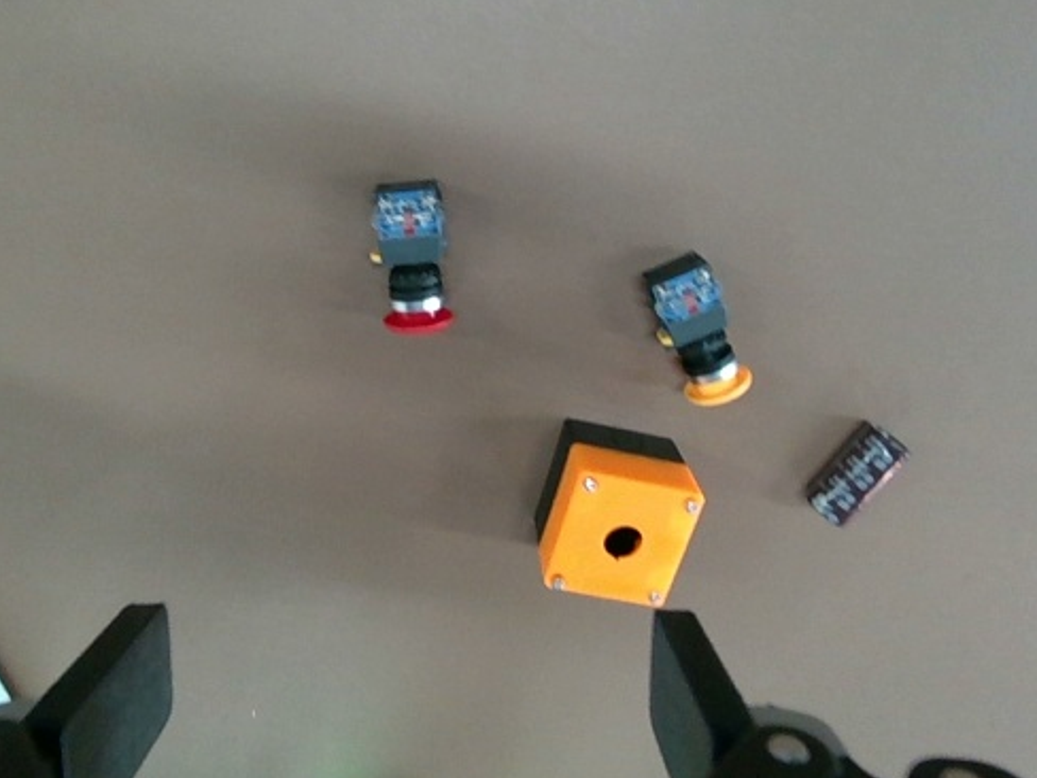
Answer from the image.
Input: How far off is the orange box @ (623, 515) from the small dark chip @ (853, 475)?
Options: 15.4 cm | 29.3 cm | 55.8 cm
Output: 15.4 cm
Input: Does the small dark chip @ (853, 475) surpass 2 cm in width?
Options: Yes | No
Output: Yes
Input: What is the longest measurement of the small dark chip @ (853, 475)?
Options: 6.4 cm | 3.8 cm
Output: 6.4 cm
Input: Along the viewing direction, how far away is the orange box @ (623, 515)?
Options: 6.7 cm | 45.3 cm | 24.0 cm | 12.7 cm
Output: 45.3 cm
